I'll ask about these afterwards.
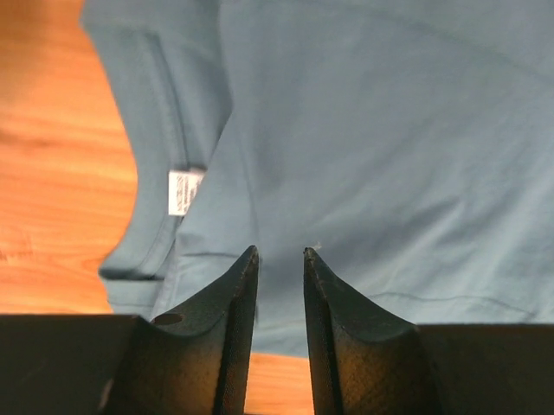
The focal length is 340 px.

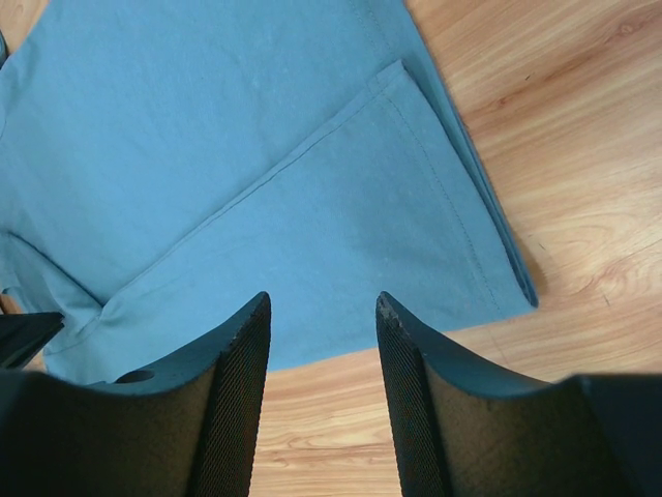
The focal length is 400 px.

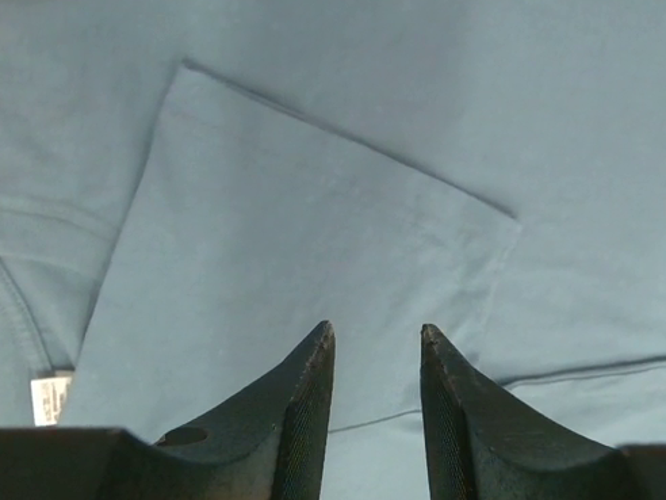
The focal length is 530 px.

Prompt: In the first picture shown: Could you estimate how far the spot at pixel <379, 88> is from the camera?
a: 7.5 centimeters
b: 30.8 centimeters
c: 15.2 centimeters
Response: c

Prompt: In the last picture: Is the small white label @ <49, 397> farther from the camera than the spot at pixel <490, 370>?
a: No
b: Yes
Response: a

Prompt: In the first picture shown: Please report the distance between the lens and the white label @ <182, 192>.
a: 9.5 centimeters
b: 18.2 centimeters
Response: b

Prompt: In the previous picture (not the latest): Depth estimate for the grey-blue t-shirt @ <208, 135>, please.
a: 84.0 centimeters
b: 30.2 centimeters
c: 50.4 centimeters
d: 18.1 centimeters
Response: b

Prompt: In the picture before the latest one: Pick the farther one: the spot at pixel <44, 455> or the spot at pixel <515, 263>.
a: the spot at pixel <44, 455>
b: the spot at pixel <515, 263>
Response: b

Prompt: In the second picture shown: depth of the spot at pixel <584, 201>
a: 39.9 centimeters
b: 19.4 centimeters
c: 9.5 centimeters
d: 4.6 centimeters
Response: b

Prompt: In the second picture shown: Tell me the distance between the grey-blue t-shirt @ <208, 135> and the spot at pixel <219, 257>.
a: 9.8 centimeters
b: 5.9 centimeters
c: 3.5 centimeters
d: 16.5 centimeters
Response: a

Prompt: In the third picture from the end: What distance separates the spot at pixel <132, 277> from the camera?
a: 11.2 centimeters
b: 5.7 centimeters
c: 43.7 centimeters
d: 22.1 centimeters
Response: d

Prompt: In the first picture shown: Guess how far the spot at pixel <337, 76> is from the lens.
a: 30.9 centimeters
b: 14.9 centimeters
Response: b

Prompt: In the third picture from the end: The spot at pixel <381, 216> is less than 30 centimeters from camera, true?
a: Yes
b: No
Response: a

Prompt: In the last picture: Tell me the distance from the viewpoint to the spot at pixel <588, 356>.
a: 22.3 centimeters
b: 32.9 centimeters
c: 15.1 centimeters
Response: b

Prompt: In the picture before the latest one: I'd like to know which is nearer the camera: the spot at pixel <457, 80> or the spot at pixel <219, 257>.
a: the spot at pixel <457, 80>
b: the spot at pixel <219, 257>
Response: a

